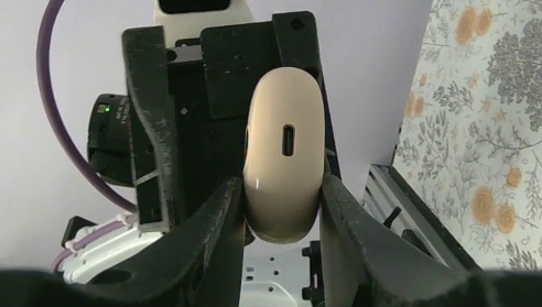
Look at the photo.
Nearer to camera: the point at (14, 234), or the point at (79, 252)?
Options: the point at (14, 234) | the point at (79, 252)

the point at (79, 252)

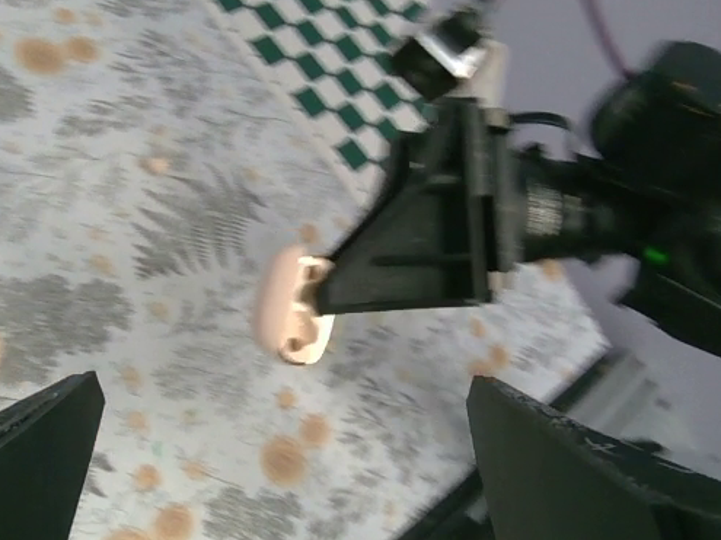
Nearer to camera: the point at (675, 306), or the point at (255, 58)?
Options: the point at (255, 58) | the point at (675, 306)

the point at (675, 306)

